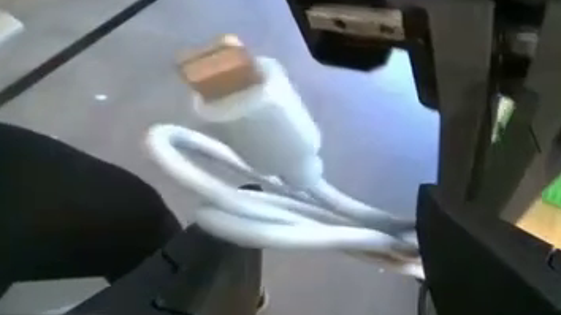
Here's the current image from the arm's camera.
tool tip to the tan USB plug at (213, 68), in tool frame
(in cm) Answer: Left: 2 cm, up: 3 cm, back: 2 cm.
